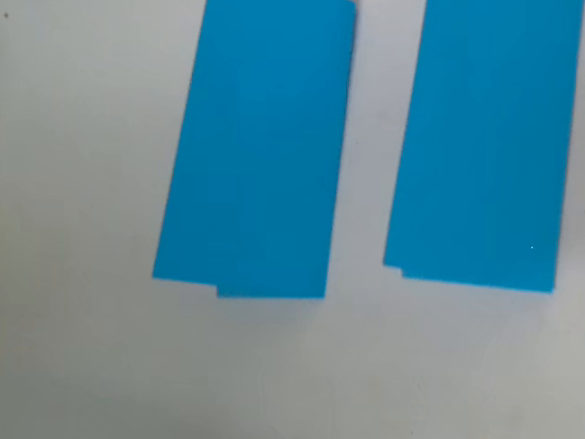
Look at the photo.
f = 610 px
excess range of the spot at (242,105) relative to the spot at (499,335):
5 centimeters
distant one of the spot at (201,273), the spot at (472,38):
The spot at (201,273)
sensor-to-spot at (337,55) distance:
26 centimeters
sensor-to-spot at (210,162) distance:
25 centimeters
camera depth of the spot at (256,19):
26 centimeters
